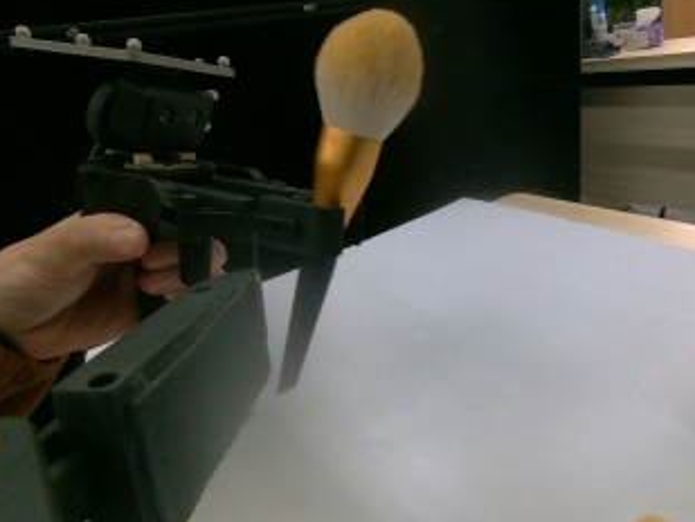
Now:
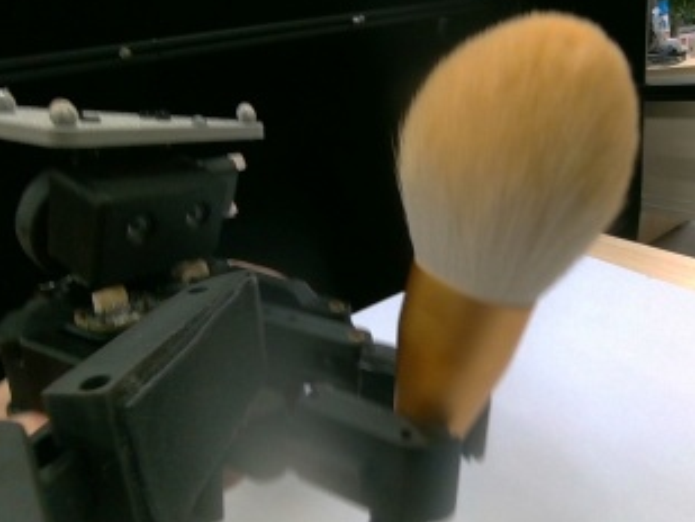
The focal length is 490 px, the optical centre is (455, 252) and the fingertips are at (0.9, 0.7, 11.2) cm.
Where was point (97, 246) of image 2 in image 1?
[145, 119]
